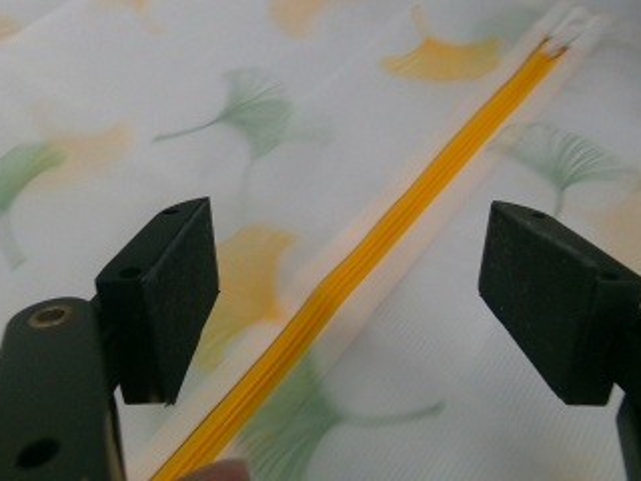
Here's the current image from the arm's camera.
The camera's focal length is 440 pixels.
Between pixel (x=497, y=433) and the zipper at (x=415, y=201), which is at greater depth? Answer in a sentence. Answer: Comparing how far pixel (x=497, y=433) and the zipper at (x=415, y=201) are from the camera, the farther is the zipper at (x=415, y=201).
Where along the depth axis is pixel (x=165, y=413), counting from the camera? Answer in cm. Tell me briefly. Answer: The distance between the lens and pixel (x=165, y=413) is 13.9 centimeters.
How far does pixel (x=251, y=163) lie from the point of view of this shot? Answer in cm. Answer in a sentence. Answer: From where the picture was taken, pixel (x=251, y=163) is about 18.9 centimeters away.
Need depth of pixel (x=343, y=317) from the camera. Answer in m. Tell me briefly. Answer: The camera sees pixel (x=343, y=317) at a depth of 0.151 meters.
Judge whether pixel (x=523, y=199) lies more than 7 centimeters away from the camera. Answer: yes
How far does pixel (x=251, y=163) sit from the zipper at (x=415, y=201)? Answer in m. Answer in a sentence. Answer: The real-world distance between the zipper at (x=415, y=201) and pixel (x=251, y=163) is approximately 0.072 meters.
